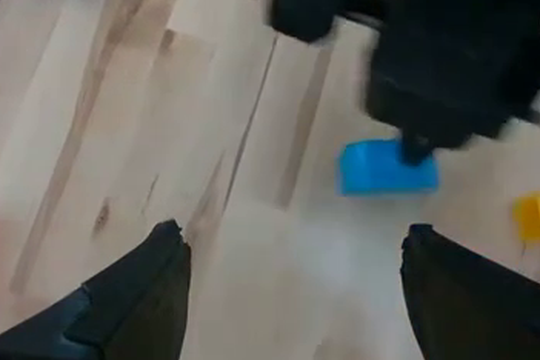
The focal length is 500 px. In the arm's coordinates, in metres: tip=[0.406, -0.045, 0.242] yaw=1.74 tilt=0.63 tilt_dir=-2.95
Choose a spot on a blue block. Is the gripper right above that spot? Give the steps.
Blue block: pixel (376, 174)
Going straight down, the gripper lands at: (273, 284)
Offset right in the picture ≈ 0.066 m
Offset up in the picture ≈ 0.068 m
Picture right, in the arm's axes = (cos(yaw), sin(yaw)) = (cos(1.74), sin(1.74)) = (-0.168, 0.986)
Picture up, in the arm's axes = (-sin(yaw), cos(yaw)) = (-0.986, -0.168)
Move = offset right × picture right + offset up × picture up = 0.066 × (-0.168, 0.986) + 0.068 × (-0.986, -0.168) = (-0.078, 0.054) m
New position = tip + move = (0.406, -0.045) + (-0.078, 0.054) = (0.328, 0.009) m
Length of the move = √((-0.078)² + 0.054²) = 0.095 m
Lined up (within 0.02 m)? 0.095 ≥ 0.02, so no
